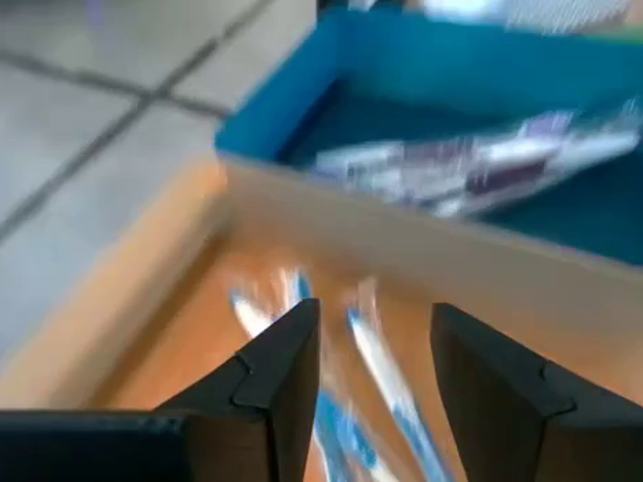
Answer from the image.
Moving straight along its axis, the tool tip reaches the level of the toothbrush at pixel <386, 373> after 9.0 cm.
Measured from the camera, the blue tray at pixel <393, 75> is 35.7 cm away.
The TCP, moving up or down in the tool frame to center on the blue tray at pixel <393, 75>, needs to go 6.7 cm up.
To center the toothbrush at pixel <386, 373> on the tool axis, the gripper moves 1.3 cm to the right and 7.6 cm down.
Aligning the TCP with the blue tray at pixel <393, 75> requires a shift to the right.
